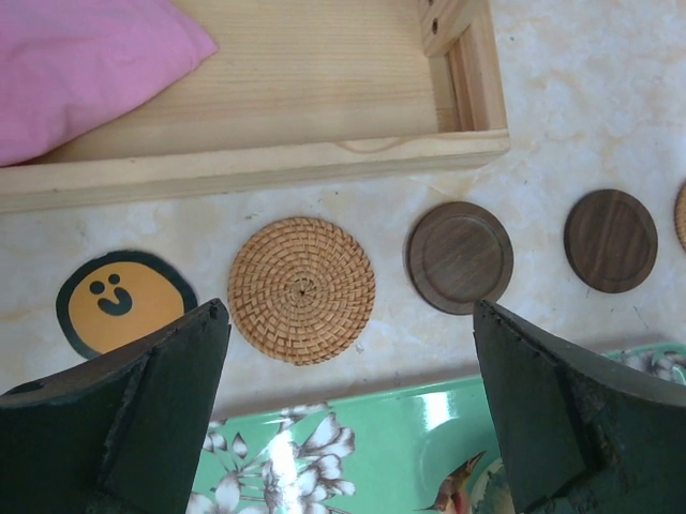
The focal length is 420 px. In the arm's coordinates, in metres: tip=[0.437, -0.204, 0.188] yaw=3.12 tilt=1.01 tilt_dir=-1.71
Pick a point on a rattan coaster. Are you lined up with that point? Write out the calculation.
Rattan coaster: at (301, 281)
Where the gripper would land if lowered straight down: (314, 311)
Error right in the image ≈ -0.009 m
Error up in the image ≈ 0.023 m
Image right, in the arm's axes = (cos(yaw), sin(yaw)) = (cos(3.12), sin(3.12)) = (-1.000, 0.022)
Image up, in the arm's axes = (-sin(yaw), cos(yaw)) = (-0.022, -1.000)
Move = error right × image right + error up × image up = -0.009 × (-1.000, 0.022) + 0.023 × (-0.022, -1.000) = (0.008, -0.023) m
Target = tip + move = (0.437, -0.204) + (0.008, -0.023) = (0.445, -0.227) m
Length of the move = √(0.008² + (-0.023)²) = 0.024 m
Lined up (within 0.02 m)? 0.024 ≥ 0.02, so no
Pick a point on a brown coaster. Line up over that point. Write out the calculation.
Brown coaster: at (461, 259)
Where the gripper would land if lowered straight down: (314, 311)
Error right in the image ≈ 0.115 m
Error up in the image ≈ 0.040 m
Image right, in the arm's axes = (cos(yaw), sin(yaw)) = (cos(3.12), sin(3.12)) = (-1.000, 0.022)
Image up, in the arm's axes = (-sin(yaw), cos(yaw)) = (-0.022, -1.000)
Move = error right × image right + error up × image up = 0.115 × (-1.000, 0.022) + 0.040 × (-0.022, -1.000) = (-0.116, -0.037) m
Target = tip + move = (0.437, -0.204) + (-0.116, -0.037) = (0.321, -0.241) m
Length of the move = √((-0.116)² + (-0.037)²) = 0.122 m
Lined up before the move (within 0.02 m)? 0.122 ≥ 0.02, so no
